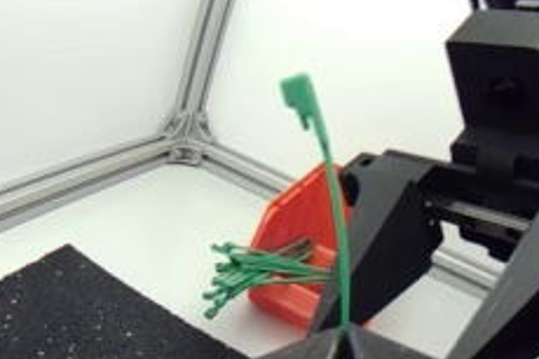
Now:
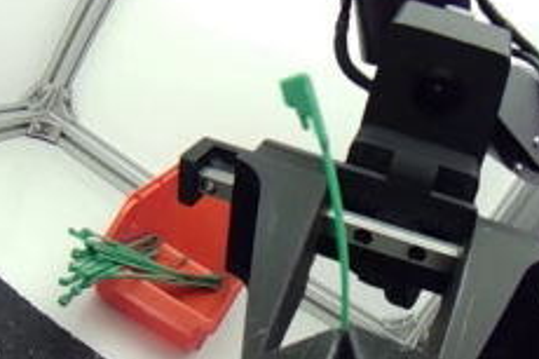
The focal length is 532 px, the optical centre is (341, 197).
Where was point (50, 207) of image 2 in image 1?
[198, 227]
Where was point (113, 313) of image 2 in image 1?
[270, 319]
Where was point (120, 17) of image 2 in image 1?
[238, 36]
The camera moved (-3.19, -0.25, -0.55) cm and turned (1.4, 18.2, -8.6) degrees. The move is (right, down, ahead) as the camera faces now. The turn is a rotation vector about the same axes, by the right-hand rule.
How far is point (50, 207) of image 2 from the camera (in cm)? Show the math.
Match in image 1: (198, 227)
Lens distortion: too large to triangulate
Depth by eye ≈ 60.9 cm
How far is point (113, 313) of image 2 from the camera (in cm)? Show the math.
Match in image 1: (270, 319)
Lens distortion: too large to triangulate
Depth by eye ≈ 52.0 cm
